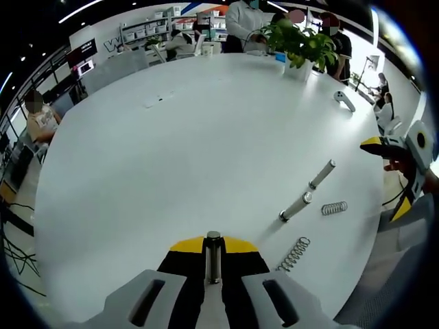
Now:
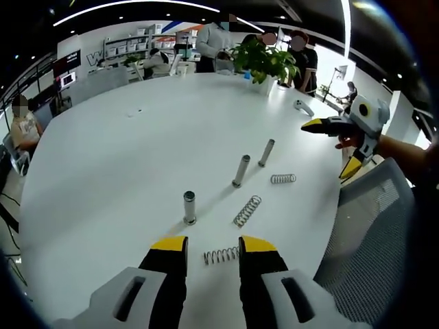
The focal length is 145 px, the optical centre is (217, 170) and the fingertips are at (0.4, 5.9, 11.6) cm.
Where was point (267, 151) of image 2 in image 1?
[324, 174]
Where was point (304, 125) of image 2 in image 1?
[363, 141]
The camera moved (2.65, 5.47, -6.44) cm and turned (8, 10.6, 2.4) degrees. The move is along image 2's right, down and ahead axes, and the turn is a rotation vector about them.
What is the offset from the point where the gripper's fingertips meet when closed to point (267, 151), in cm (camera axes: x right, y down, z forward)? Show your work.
In image 1: (324, 174)
Lens distortion: significant, but it mostly cancels in the depth
With the camera's turn undone = (324, 174) rotated by (-8, -10.6, -2.4) degrees = (288, 189)
Disparity in y = 189 - 151 = 38 px
Pixels from centre = 189 - 170 = 19 px
Depth = (focal length * move down - pixels from centre * move ahead) / disparity = (145 * 5.47 - 19 * (-6.44)) / 38 = (793.15 - (-122.36)) / 38 = 915.51 / 38 = 24.1 cm
Right of the camera: about 8.9 cm
Down from the camera: about -3.2 cm
Offset = (right, down, depth) - fingertips = (8.9, -3.2, 24.1) - (0.4, 5.9, 11.6) = (8.5, -9.1, 12.5) cm
If I closed now, would that point be between the fingertips? no
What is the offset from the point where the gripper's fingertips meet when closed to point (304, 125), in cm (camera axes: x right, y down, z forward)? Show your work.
In image 1: (363, 141)
Lens distortion: too large to triangulate
Depth by eye: about 24.3 cm
Right of the camera: about 17.7 cm
Down from the camera: about -9.1 cm
Offset = (right, down, depth) - fingertips = (17.7, -9.1, 24.3) - (0.4, 5.9, 11.6) = (17.3, -15.0, 12.7) cm
If I closed now, would that point be between the fingertips? no
